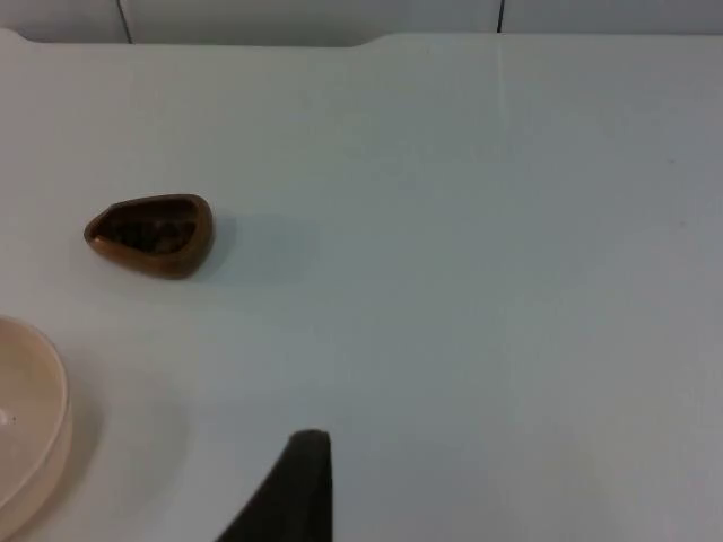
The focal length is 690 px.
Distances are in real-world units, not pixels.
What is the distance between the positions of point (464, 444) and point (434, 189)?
234 millimetres

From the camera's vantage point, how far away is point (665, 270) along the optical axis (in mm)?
507

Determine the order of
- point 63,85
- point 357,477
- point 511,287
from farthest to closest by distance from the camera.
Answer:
point 63,85 > point 511,287 > point 357,477

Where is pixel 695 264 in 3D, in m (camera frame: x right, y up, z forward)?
(0.246, 0.019, 0.509)

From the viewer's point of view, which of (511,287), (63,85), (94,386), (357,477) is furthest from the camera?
(63,85)

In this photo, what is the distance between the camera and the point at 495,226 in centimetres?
54.2

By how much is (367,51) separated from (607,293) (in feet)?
1.211

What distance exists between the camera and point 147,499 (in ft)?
1.334

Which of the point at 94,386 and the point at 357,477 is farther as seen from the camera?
the point at 94,386

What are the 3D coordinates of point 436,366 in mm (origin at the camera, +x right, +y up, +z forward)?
(51, -51, 459)

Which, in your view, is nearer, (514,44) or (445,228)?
(445,228)

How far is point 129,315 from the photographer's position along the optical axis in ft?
1.627

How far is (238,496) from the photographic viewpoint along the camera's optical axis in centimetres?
40.5

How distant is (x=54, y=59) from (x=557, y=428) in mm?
616

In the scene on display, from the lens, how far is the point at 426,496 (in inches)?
15.80

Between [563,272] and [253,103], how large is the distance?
0.335 m

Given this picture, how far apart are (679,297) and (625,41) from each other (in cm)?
34.0

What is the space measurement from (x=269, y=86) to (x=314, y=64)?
5.5 centimetres

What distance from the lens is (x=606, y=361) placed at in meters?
0.457

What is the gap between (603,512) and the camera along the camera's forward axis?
392 millimetres

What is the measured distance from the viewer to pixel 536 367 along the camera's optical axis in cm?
45.6

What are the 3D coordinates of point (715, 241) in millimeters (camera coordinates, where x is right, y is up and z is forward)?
(268, 37, 525)

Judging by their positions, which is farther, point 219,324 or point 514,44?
point 514,44
